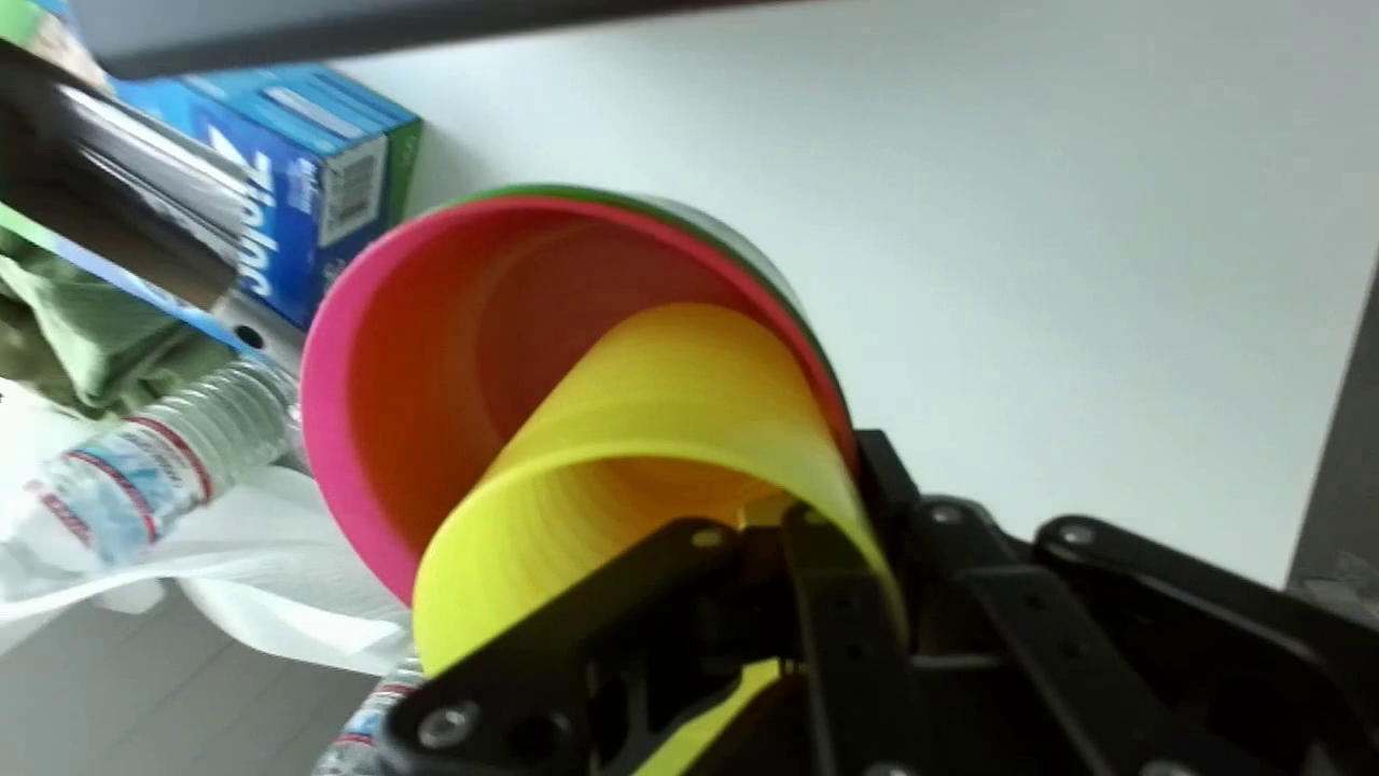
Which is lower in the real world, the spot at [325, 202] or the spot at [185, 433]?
spot at [325, 202]
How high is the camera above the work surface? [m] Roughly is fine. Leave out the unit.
0.35
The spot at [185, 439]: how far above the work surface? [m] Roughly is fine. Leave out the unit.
0.09
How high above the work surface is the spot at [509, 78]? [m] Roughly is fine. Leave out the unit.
0.00
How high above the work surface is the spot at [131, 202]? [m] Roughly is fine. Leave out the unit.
0.07
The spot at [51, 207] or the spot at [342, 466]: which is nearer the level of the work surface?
spot at [51, 207]
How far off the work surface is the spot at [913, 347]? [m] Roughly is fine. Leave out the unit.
0.00
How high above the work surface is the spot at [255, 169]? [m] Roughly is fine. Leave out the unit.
0.07
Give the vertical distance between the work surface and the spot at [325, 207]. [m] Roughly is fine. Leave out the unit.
0.06
